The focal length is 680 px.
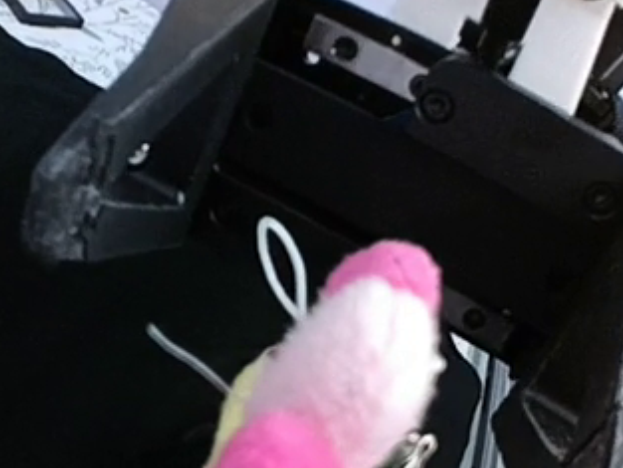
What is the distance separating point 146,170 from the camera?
0.479ft

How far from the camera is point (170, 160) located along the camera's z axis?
146mm

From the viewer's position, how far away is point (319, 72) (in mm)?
156

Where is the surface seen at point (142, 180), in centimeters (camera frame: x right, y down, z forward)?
(-3.7, -1.2, 14.4)

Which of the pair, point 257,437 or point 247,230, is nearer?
point 257,437

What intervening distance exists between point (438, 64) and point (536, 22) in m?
0.029

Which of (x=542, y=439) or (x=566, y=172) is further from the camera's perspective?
(x=566, y=172)

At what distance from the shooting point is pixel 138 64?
0.348 feet

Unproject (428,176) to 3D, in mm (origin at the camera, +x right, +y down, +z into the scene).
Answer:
(26, -13, 150)

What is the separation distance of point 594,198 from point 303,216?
0.066m

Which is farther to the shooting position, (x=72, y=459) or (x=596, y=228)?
(x=72, y=459)

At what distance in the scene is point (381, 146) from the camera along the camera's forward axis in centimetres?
15.1

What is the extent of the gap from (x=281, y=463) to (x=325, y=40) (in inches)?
5.01

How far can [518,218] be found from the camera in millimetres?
146

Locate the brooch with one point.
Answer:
(416, 459)

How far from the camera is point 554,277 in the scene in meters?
0.149

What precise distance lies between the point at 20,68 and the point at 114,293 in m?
0.235

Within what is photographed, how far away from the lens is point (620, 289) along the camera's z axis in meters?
0.114
